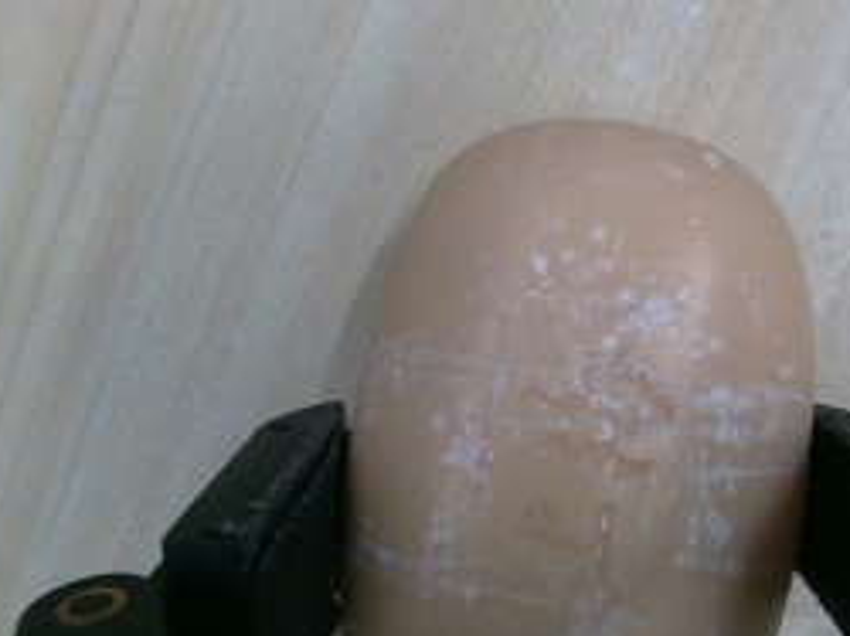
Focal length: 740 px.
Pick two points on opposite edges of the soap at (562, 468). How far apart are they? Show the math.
True span ≈ 5.0 cm
Edges: (350, 461), (802, 476)
Apparent span = sqrt((802 - 350)^2 + (476 - 461)^2) = 452 px
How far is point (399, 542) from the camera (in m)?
0.077
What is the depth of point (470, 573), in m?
0.074
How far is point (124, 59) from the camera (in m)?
0.111
